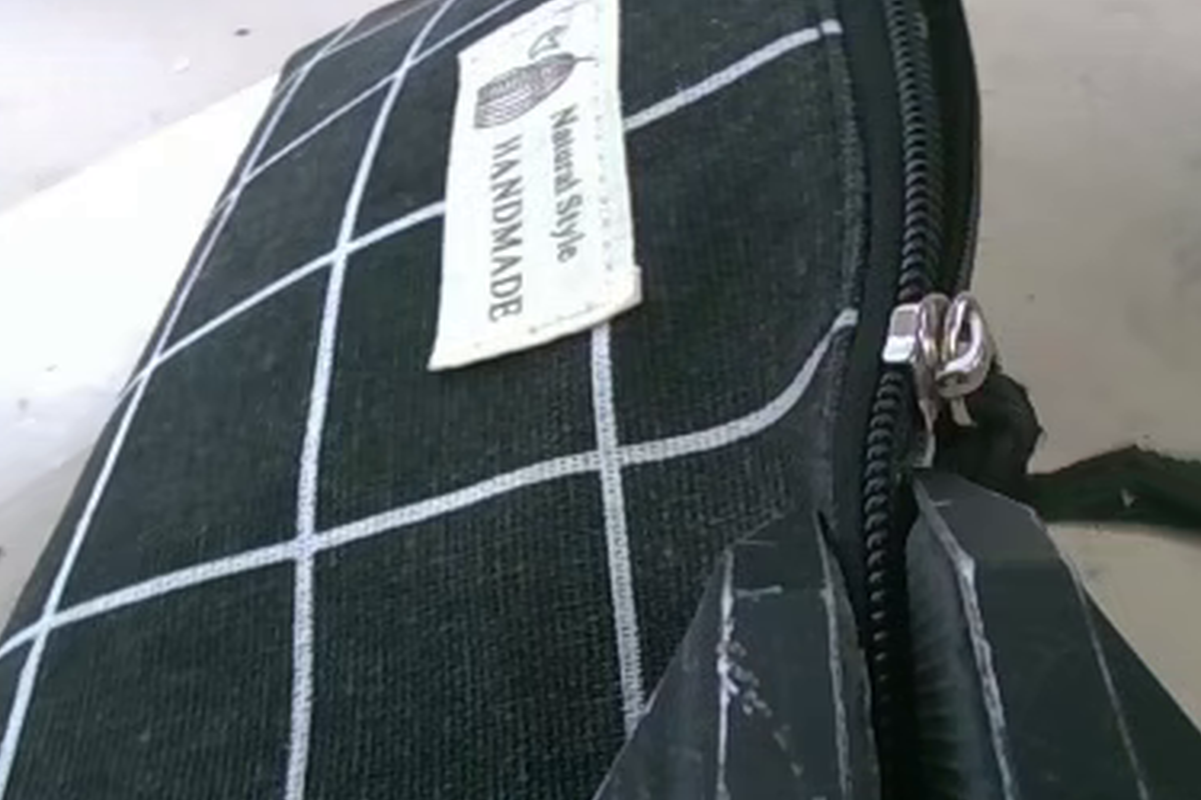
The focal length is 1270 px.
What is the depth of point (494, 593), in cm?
11.5
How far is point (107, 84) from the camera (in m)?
0.231
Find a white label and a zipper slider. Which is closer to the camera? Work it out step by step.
White label: at (536, 267), depth: about 13.3 cm
Zipper slider: at (939, 337), depth: about 10.2 cm
Depths: 10.2 < 13.3
Answer: zipper slider
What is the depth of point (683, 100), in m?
0.134
